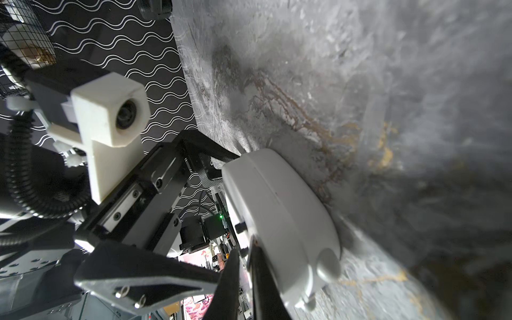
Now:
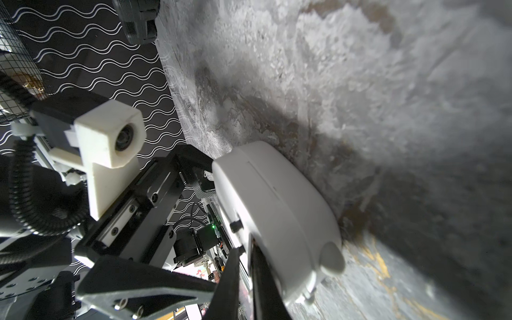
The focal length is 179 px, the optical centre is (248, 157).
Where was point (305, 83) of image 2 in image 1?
[391, 66]
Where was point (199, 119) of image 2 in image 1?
[213, 106]
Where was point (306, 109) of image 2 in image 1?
[383, 106]
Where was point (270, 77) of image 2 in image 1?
[323, 55]
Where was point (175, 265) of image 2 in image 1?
[181, 251]
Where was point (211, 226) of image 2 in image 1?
[219, 215]
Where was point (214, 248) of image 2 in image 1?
[221, 238]
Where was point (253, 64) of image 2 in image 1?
[295, 37]
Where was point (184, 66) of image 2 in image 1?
[200, 45]
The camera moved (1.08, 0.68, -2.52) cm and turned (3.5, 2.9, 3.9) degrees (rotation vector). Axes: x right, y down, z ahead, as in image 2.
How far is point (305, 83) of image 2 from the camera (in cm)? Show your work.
Match in image 1: (391, 66)
Lens distortion: small, but non-square pixels can throw off triangulation
Depth by eye ≈ 7.8 cm
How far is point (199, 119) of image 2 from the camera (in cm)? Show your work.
Match in image 1: (213, 106)
Lens distortion: small
Without the rotation = (213, 106) rotated by (-3.5, -2.9, -3.9) degrees = (201, 120)
Disparity in x = 201 - 199 = 2 px, too small to triangulate
Depth by eye ≈ 29.2 cm
